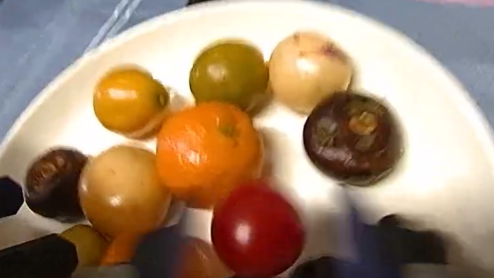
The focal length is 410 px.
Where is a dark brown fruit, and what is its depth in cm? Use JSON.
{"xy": [349, 134], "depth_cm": 16.5}
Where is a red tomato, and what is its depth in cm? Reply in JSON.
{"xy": [257, 230], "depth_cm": 13.0}
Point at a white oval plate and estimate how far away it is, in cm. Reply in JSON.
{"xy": [449, 182], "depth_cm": 14.8}
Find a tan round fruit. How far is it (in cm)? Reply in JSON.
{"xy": [124, 197], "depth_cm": 16.3}
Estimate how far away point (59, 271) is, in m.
0.113
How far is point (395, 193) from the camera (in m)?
0.164
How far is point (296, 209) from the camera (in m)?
0.141
